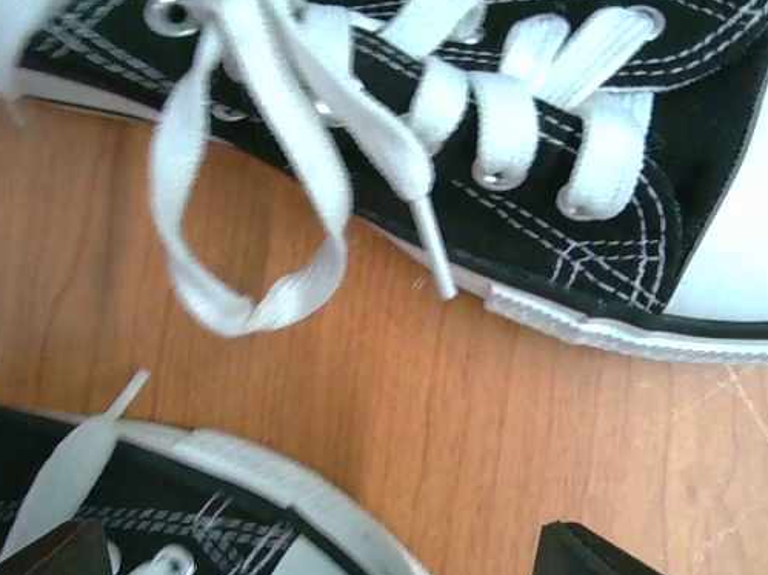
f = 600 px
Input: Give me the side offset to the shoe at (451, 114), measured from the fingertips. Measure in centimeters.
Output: Right: 2.2 centimeters.
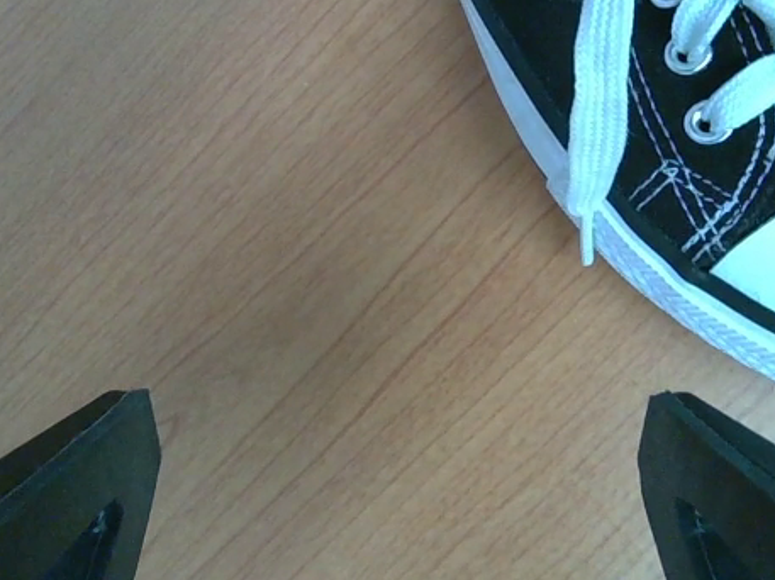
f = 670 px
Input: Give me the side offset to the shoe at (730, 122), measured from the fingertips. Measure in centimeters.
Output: Right: 6.7 centimeters.
